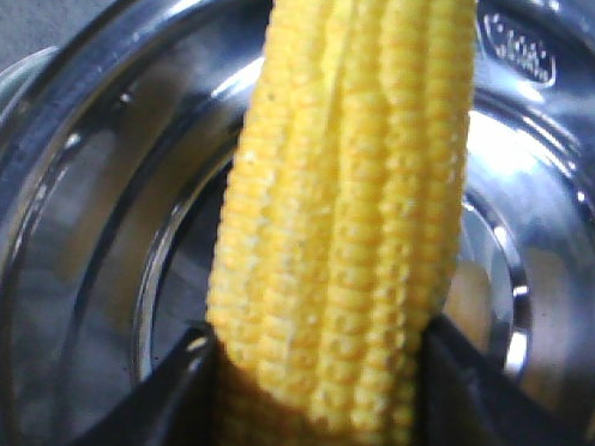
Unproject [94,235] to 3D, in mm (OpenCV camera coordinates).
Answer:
(-80, 5, 232)

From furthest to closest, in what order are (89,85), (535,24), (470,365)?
(89,85) → (535,24) → (470,365)

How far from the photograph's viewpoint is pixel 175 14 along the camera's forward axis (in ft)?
0.692

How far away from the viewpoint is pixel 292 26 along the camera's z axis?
10.5 centimetres

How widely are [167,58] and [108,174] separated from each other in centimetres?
5.1

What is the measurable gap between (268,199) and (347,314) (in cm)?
2.3

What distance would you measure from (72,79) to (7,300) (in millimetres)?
80

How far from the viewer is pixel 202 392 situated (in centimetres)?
9.7

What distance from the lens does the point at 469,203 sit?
209 millimetres

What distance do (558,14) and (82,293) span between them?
18.8 centimetres

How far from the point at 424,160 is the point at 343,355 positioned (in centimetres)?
3.5

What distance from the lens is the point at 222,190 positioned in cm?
25.5

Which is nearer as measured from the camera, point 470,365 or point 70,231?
point 470,365

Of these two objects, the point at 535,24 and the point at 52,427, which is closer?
the point at 535,24

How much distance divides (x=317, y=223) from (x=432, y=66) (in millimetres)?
35

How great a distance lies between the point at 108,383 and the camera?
232 mm

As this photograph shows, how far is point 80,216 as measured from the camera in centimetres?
22.6

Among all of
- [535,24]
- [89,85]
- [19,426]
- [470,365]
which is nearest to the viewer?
[470,365]

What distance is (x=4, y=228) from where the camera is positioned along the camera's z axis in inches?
8.12

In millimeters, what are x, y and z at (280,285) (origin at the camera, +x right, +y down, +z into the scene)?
(-3, 10, 95)

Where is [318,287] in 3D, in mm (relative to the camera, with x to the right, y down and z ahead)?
(3, 10, 94)

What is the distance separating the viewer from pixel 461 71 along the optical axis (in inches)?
4.12

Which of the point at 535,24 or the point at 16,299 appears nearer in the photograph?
the point at 535,24
